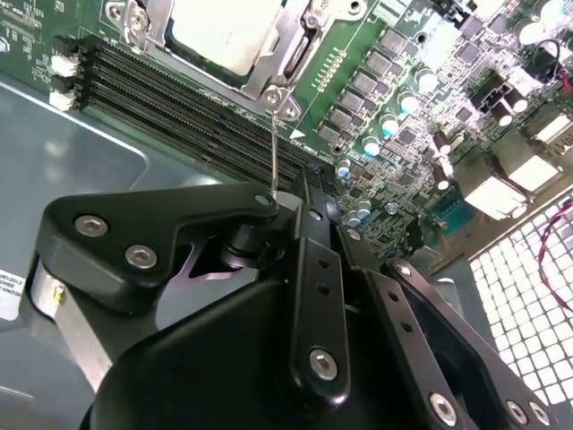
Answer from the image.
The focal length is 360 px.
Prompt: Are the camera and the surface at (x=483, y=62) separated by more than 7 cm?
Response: yes

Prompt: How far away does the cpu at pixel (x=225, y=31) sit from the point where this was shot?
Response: 15.5 cm

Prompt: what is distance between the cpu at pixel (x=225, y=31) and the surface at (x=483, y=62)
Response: 11.5 cm

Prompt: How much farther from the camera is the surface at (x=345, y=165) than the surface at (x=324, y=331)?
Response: 12.5 cm

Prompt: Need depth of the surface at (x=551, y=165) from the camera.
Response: 15.4 cm

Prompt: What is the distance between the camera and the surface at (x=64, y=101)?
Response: 17.9 cm

